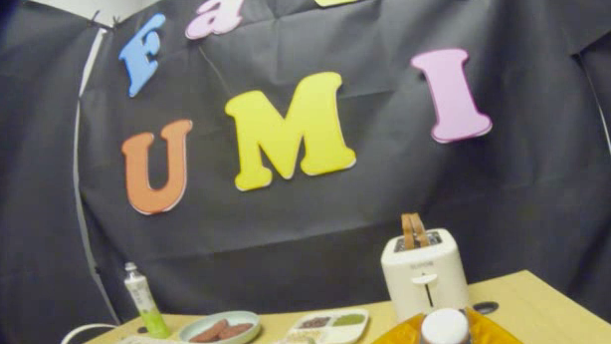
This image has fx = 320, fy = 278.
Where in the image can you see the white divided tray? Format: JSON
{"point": [332, 326]}
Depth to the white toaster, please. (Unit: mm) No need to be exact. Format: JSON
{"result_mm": 409}
